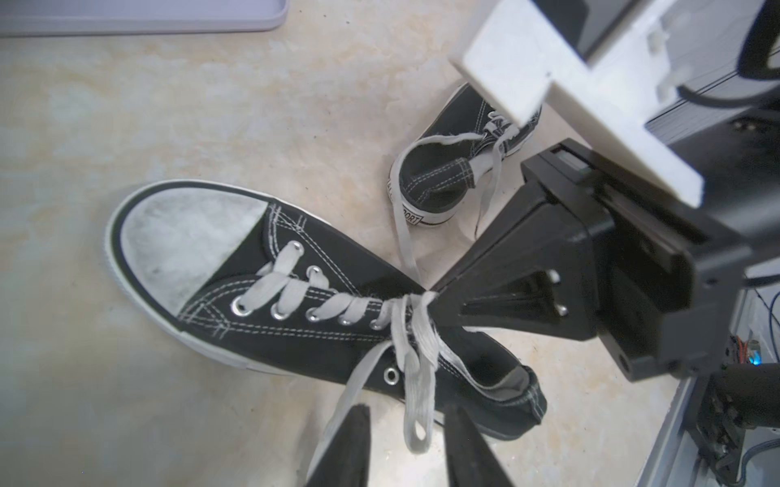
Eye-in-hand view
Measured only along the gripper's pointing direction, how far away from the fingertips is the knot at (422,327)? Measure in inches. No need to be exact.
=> Approximately 2 inches.
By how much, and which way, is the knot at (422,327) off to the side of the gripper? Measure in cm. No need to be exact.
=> Right by 1 centimeter.
